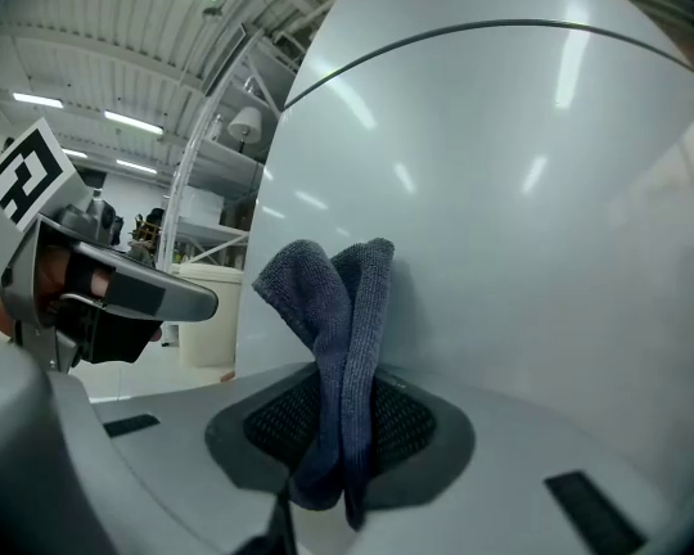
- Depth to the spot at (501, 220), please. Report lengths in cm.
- The spot at (501, 220) sits about 8.2 centimetres away.
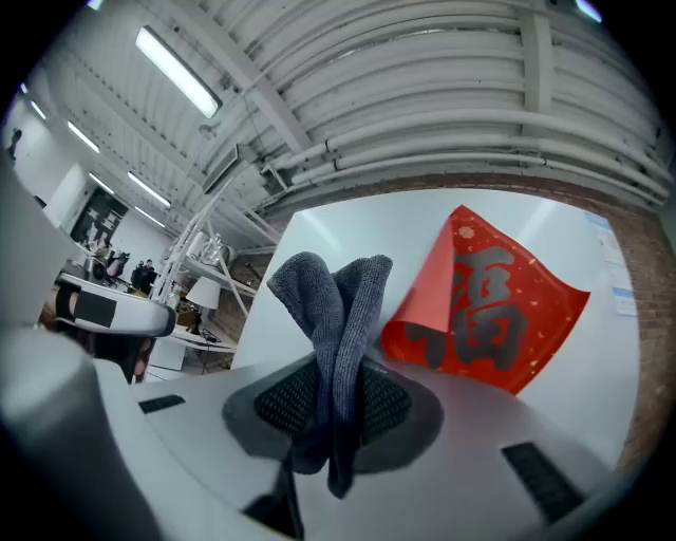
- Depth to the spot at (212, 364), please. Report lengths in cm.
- The spot at (212, 364) sits about 117.3 centimetres away.
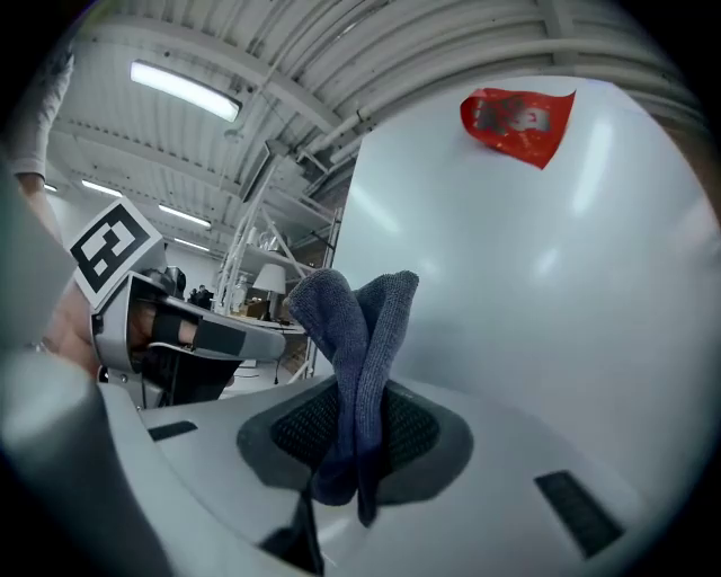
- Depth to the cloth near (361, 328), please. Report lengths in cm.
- The cloth near (361, 328) sits about 9.4 centimetres away.
